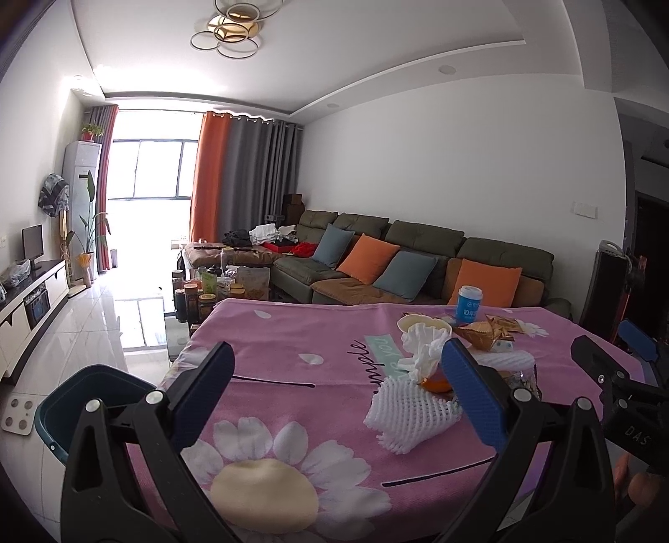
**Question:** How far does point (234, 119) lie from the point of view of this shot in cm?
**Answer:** about 319 cm

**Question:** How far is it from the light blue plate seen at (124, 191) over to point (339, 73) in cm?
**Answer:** not in the image

